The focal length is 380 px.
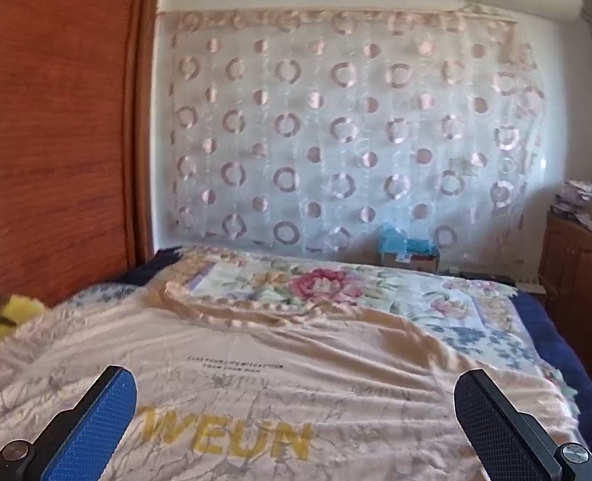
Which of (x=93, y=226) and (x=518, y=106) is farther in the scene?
(x=518, y=106)

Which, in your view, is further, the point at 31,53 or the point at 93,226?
the point at 93,226

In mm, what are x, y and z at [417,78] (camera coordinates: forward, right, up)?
(1924, 676, 914)

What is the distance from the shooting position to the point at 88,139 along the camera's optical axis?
3.627 ft

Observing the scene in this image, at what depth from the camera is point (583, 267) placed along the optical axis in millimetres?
1486

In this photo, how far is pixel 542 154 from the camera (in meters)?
1.854

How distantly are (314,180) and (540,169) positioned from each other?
1357mm

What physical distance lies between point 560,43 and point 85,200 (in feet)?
8.523

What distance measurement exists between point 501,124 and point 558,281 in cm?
93.1

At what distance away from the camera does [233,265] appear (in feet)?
4.834

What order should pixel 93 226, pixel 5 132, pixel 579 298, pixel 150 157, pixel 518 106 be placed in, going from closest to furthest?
pixel 5 132 → pixel 93 226 → pixel 579 298 → pixel 518 106 → pixel 150 157

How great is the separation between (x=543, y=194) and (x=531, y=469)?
236.4 cm

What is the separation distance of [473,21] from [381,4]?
54.1 cm

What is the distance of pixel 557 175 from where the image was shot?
187.8 cm

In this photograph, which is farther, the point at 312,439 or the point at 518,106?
the point at 518,106

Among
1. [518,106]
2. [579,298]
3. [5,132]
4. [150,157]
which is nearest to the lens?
[5,132]

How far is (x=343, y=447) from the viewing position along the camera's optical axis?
0.941 ft

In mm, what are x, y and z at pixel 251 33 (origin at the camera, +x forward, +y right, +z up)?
(2033, -262, 1240)

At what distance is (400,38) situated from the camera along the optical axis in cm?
188.6

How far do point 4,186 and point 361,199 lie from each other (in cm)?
179.1

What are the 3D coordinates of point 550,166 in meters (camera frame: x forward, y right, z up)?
(1.877, 1.509, 0.463)

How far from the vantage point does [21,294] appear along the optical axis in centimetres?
86.2

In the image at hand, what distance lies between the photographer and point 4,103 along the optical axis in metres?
0.727
